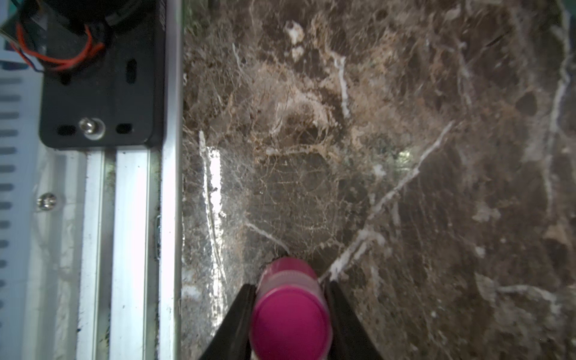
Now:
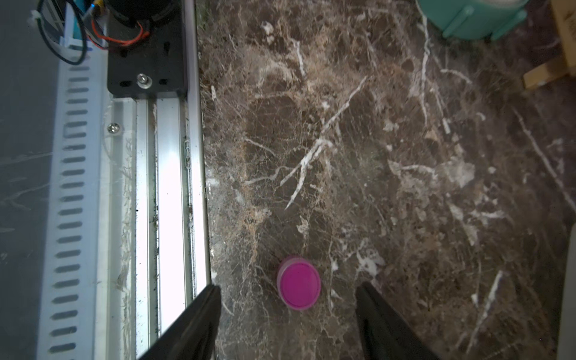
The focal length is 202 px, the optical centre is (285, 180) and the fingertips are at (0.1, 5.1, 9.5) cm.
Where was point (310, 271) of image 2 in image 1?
out of view
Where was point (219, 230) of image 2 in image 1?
out of view
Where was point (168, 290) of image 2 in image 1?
out of view
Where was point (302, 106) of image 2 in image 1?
[341, 172]
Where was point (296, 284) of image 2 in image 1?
out of view
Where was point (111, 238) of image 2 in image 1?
out of view
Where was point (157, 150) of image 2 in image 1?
[114, 232]
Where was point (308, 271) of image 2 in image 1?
out of view
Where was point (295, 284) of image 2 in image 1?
out of view
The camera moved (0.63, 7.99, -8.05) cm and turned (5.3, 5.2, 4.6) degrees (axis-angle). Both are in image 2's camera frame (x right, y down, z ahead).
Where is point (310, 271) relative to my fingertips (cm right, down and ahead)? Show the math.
In image 1: out of view, so can't triangulate
Depth ≈ 15.7 cm
Right of the camera ≈ 2.0 cm
Down from the camera ≈ 6.6 cm
From the fingertips = (right, down, depth) − fingertips = (2.0, 6.6, 15.7) − (0.1, 5.1, 9.5) = (1.9, 1.5, 6.2) cm
Between the fingers? no
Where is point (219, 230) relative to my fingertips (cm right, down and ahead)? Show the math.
In image 1: out of view, so can't triangulate
Depth ≈ 18.7 cm
Right of the camera ≈ -6.1 cm
Down from the camera ≈ 4.3 cm
From the fingertips = (right, down, depth) − fingertips = (-6.1, 4.3, 18.7) − (0.1, 5.1, 9.5) = (-6.2, -0.8, 9.2) cm
Between the fingers? no
